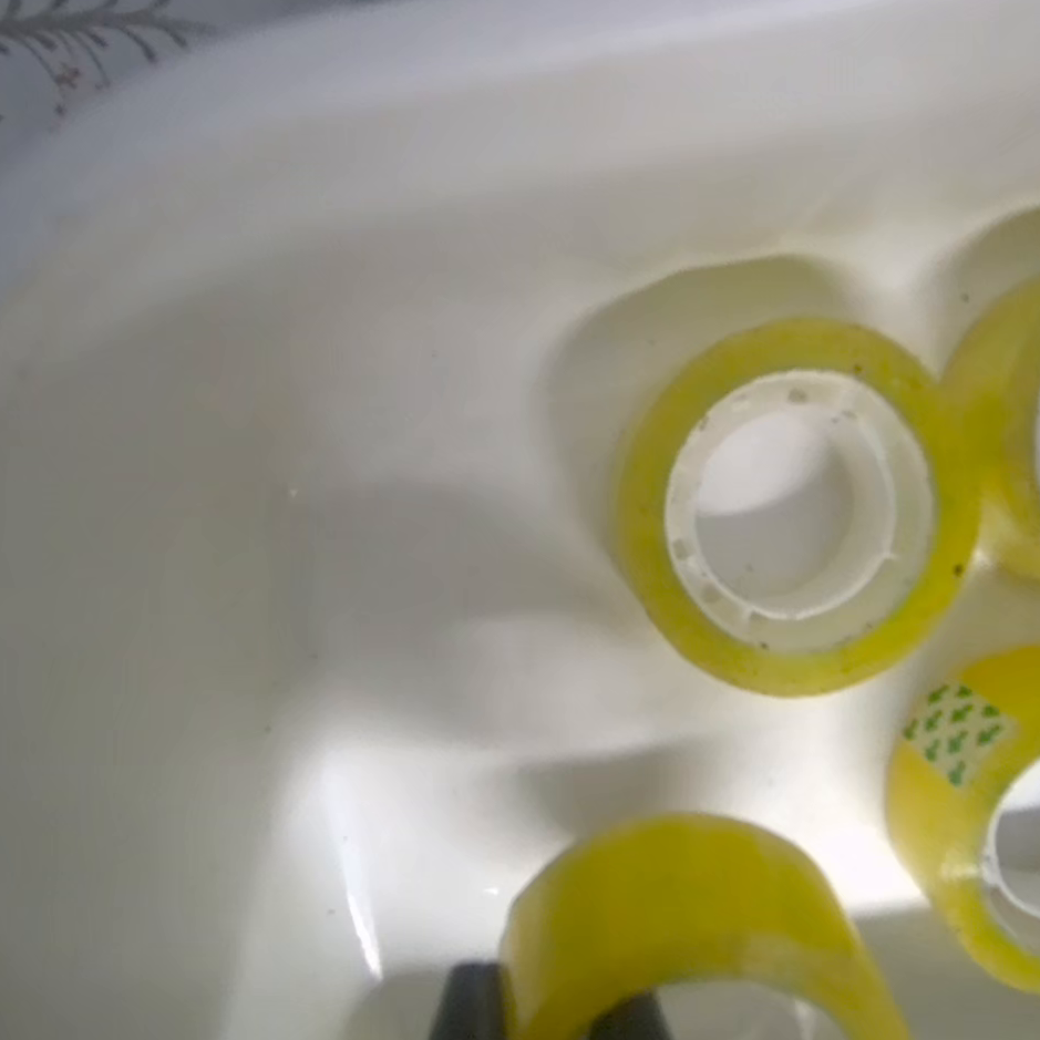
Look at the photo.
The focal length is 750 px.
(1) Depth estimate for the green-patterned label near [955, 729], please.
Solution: I'd estimate 11.6 cm.
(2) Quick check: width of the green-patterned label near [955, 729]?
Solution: Something like 1.2 cm.
